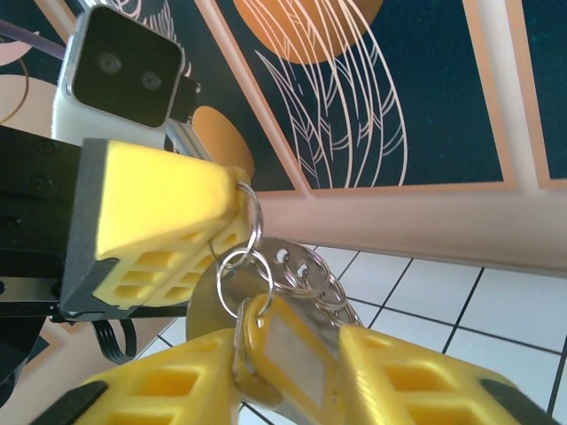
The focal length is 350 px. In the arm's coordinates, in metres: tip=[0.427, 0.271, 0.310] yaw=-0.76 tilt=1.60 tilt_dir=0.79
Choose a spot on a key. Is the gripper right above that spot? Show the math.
Key: pixel (257, 391)
Spot straight below the gripper: (291, 345)
Error right in the image ~ -0.009 m
Error up in the image ~ -0.012 m
Image right, in the arm's axes = (cos(yaw), sin(yaw)) = (cos(-0.76), sin(-0.76)) = (0.725, -0.689)
Image up, in the arm's axes = (-sin(yaw), cos(yaw)) = (0.689, 0.725)
Move = error right * image right + error up * image up = -0.009 * (0.725, -0.689) + (-0.012) * (0.689, 0.725) = (-0.015, -0.002) m
New position = tip + move = (0.427, 0.271) + (-0.015, -0.002) = (0.412, 0.269) m
Length of the move = sqrt((-0.015)**2 + (-0.002)**2) = 0.015 m
Lined up (within 0.02 m)? 0.015 < 0.02, so yes
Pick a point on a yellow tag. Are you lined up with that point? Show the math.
Yellow tag: pixel (288, 354)
Spot straight below the gripper: (291, 345)
Error right in the image ~ 0.000 m
Error up in the image ~ -0.004 m
Image right, in the arm's axes = (cos(yaw), sin(yaw)) = (cos(-0.76), sin(-0.76)) = (0.725, -0.689)
Image up, in the arm's axes = (-sin(yaw), cos(yaw)) = (0.689, 0.725)
Move = error right * image right + error up * image up = 0.000 * (0.725, -0.689) + (-0.004) * (0.689, 0.725) = (-0.003, -0.003) m
New position = tip + move = (0.427, 0.271) + (-0.003, -0.003) = (0.424, 0.268) m
Length of the move = sqrt((-0.003)**2 + (-0.003)**2) = 0.004 m
Lined up (within 0.02 m)? 0.004 < 0.02, so yes
